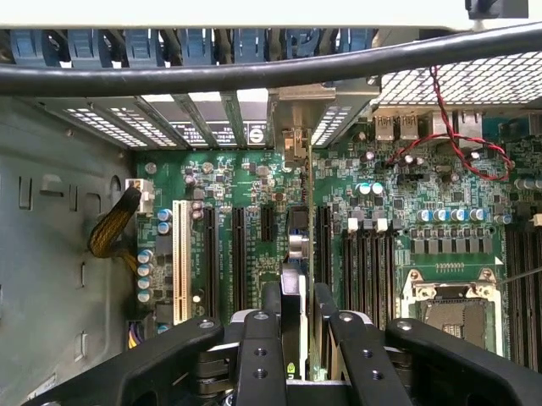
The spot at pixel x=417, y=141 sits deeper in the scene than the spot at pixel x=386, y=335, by ten centimetres.
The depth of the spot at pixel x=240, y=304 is twenty-four centimetres.
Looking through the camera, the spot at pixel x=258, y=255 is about twenty-four centimetres away.
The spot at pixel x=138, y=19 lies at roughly nine centimetres from the camera.
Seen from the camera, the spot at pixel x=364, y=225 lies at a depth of twenty-three centimetres.
